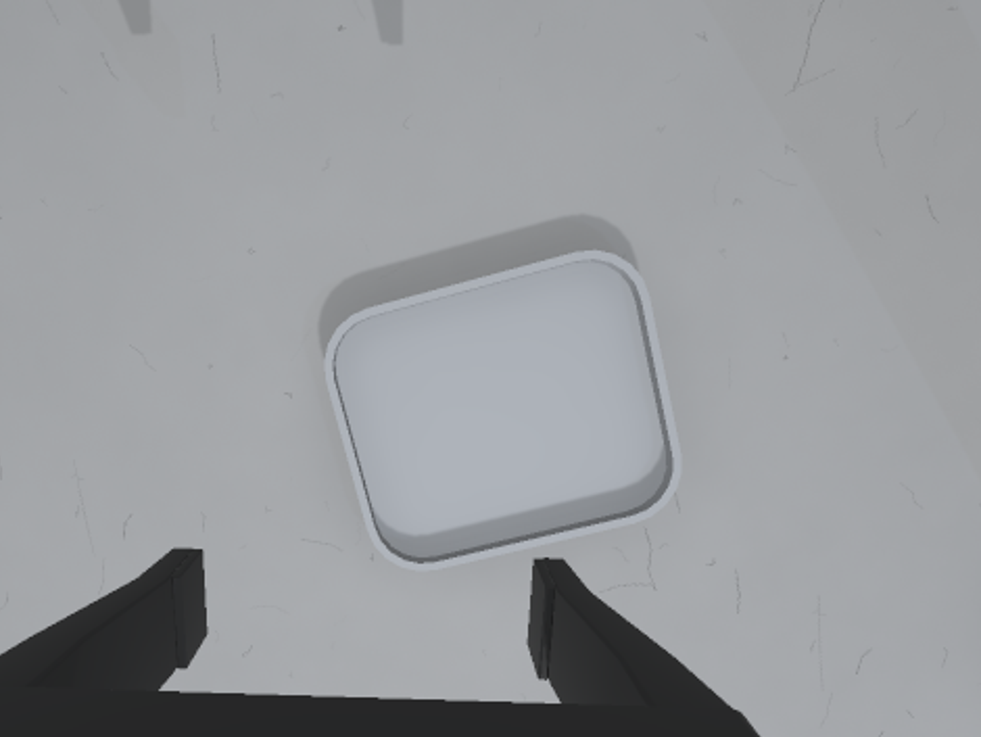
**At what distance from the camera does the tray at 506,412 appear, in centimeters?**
27.7 cm

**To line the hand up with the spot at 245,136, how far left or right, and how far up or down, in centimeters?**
Left: 5.7 cm, then up: 13.1 cm

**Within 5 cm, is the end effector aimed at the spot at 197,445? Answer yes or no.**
No

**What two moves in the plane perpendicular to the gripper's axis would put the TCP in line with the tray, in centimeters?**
Right: 4.9 cm, then up: 2.2 cm

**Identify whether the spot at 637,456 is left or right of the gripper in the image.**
Right

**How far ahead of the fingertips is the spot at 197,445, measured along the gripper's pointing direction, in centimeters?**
13.1 cm

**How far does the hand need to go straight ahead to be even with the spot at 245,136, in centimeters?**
14.0 cm

